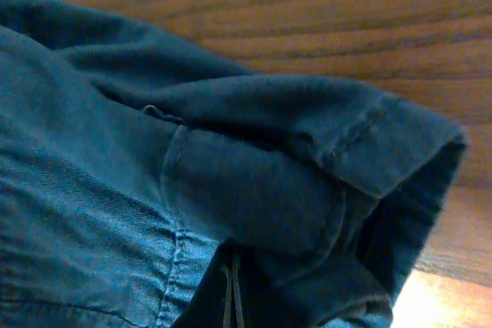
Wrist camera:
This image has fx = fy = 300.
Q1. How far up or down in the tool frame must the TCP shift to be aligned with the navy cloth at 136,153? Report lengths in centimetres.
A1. Move 3.4 centimetres up.

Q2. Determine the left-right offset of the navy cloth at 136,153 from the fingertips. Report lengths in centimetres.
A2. My estimate is 3.0 centimetres to the left.

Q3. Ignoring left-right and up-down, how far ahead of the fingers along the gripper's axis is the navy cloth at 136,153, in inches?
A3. 0.6 inches forward.

